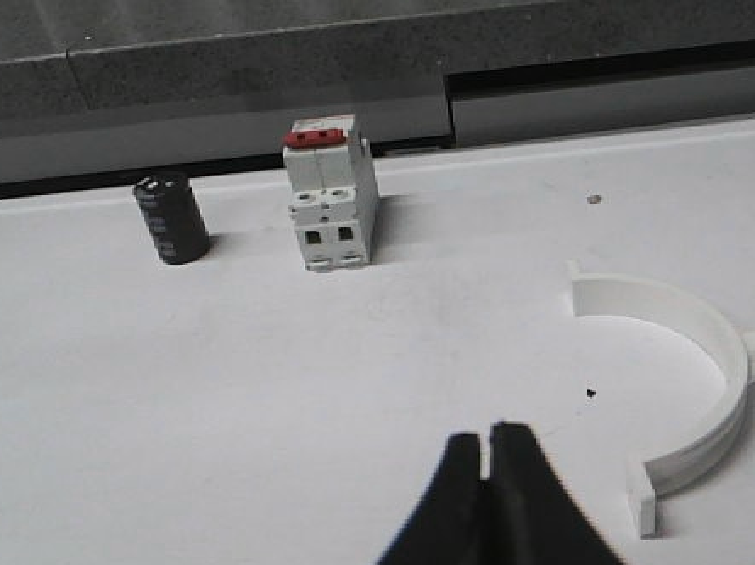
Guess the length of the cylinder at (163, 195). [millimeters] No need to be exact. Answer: 53 millimetres.
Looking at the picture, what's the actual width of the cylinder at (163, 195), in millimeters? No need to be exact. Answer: 28 millimetres.
